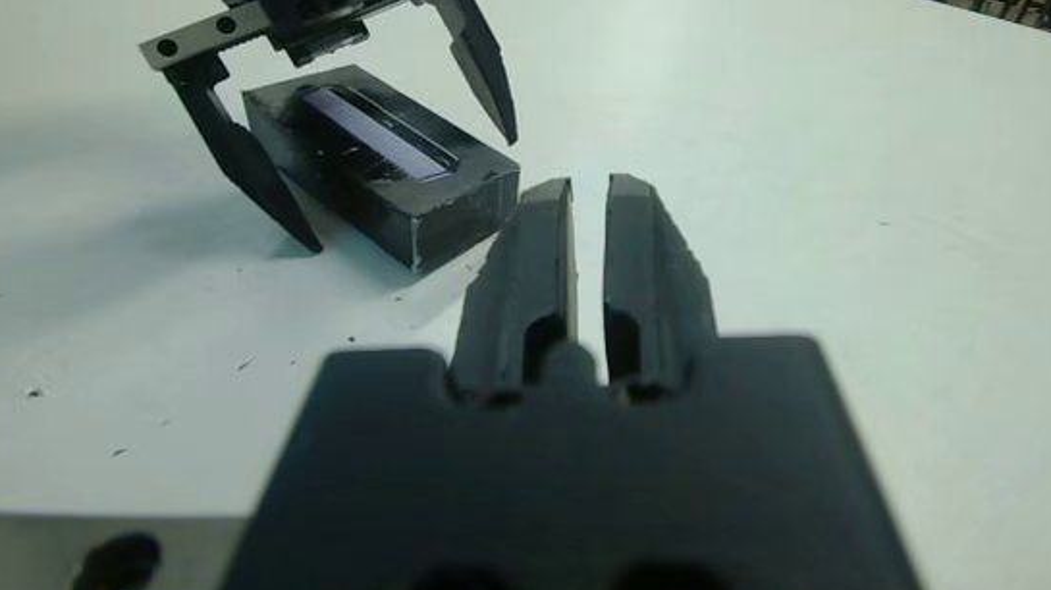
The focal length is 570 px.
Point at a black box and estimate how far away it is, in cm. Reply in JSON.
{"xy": [380, 160], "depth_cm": 21.8}
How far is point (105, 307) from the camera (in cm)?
18.6
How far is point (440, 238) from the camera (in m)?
0.208
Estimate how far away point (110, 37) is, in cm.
35.9
